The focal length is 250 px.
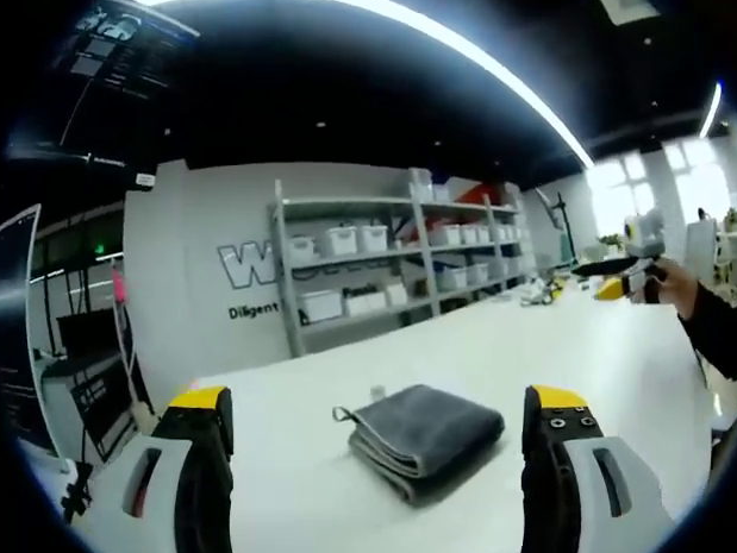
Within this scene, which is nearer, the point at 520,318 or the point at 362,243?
the point at 520,318

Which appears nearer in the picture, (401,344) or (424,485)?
(424,485)

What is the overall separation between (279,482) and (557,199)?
6.934 metres

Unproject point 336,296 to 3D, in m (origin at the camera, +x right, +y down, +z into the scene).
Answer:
(-0.326, 0.204, 2.544)

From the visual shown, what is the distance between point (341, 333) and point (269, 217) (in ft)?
5.134

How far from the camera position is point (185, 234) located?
212.5 cm

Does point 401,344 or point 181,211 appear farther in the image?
point 181,211

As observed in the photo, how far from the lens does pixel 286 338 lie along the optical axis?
101.58 inches

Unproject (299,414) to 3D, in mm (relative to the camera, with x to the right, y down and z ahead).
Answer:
(-152, 299, 477)

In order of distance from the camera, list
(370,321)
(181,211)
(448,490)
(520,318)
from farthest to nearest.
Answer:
1. (370,321)
2. (181,211)
3. (520,318)
4. (448,490)

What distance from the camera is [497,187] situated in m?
4.788

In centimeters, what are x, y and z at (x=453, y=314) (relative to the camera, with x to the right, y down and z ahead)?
(46.6, 21.0, 133.2)

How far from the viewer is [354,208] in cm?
272.1

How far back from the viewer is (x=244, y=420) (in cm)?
45.0

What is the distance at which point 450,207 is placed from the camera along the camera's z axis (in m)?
3.232

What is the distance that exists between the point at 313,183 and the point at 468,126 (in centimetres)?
229.7

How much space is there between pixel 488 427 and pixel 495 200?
546.7 centimetres

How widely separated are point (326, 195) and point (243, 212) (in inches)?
41.81

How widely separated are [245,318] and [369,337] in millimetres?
1477

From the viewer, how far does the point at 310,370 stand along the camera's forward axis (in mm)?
791

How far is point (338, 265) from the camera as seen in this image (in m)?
3.006

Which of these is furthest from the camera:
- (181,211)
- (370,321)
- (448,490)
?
(370,321)

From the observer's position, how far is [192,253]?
2.158 metres
